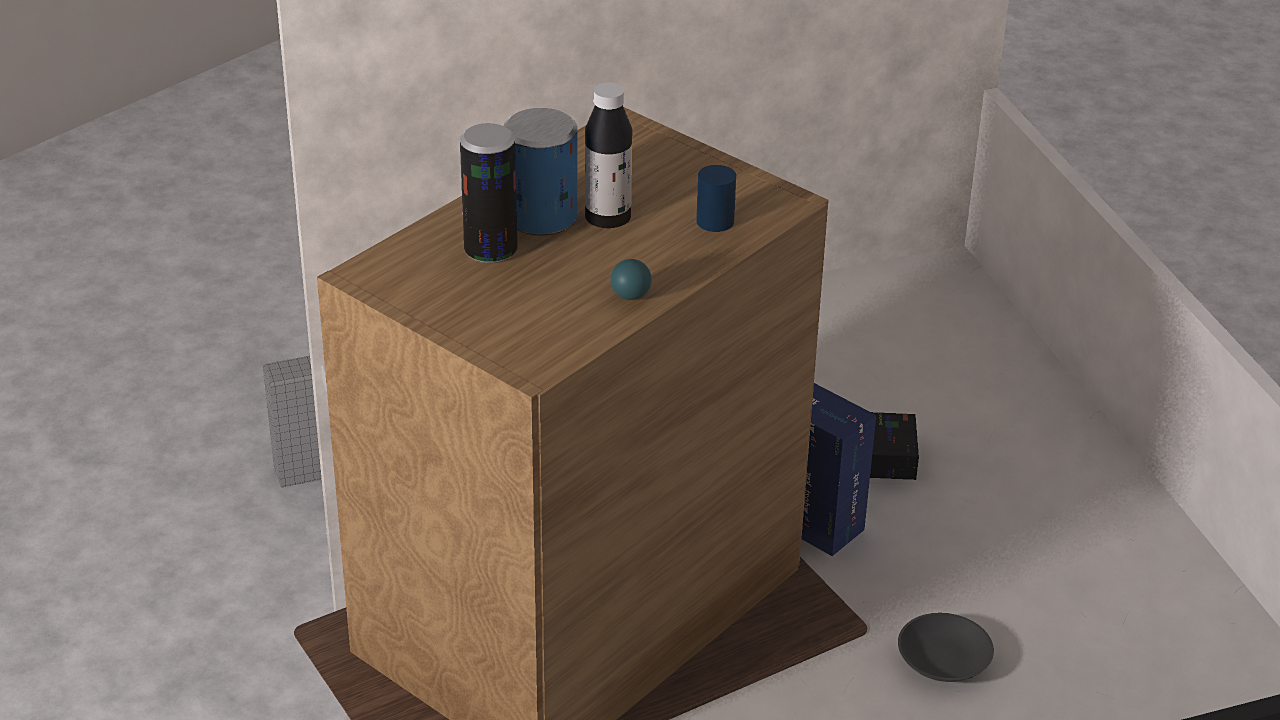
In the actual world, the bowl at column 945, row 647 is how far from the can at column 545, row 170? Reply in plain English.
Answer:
As the crow flies, the bowl at column 945, row 647 to the can at column 545, row 170 is 0.74 m.
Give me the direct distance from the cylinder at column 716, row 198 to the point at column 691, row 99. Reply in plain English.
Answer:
The distance separating the cylinder at column 716, row 198 and the point at column 691, row 99 is roughly 0.66 m.
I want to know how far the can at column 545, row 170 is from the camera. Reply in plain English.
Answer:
The distance between the camera and the can at column 545, row 170 comes out to 2.14 m.
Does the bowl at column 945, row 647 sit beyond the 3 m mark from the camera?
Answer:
no
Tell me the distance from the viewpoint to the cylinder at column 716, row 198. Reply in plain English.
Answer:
The cylinder at column 716, row 198 is at a depth of 2.18 m.
